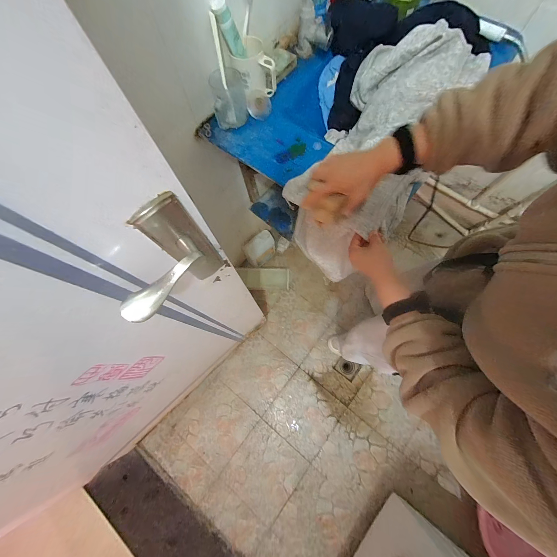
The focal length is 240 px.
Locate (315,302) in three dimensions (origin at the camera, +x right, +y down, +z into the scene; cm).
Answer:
(19.5, 12.8, 127.2)

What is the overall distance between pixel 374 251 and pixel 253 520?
1.197 metres

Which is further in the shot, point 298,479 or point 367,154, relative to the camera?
point 298,479

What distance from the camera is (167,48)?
0.446 meters

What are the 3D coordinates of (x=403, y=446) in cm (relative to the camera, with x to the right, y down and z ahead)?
(53.7, 72.0, 102.6)

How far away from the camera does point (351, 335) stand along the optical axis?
0.873 m

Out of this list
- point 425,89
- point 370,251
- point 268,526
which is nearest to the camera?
point 370,251

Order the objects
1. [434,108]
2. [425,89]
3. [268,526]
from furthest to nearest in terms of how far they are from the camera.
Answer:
[268,526] → [425,89] → [434,108]

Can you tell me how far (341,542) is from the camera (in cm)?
93.2

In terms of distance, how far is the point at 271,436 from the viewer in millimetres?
1088

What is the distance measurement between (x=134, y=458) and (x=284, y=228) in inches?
46.44

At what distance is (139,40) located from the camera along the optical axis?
16.59 inches

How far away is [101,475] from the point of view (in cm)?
100.8

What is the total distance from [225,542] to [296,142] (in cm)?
144.6

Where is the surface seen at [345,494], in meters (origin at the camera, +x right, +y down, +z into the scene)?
(0.276, 0.889, 0.985)

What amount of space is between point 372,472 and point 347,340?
59.5 centimetres

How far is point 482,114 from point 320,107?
0.514m

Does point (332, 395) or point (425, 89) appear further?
point (332, 395)

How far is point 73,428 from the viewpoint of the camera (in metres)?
0.479

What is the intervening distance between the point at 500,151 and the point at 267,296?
104.0 centimetres

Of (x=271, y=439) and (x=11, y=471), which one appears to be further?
(x=271, y=439)

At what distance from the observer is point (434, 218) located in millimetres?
1320

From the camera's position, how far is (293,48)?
664mm
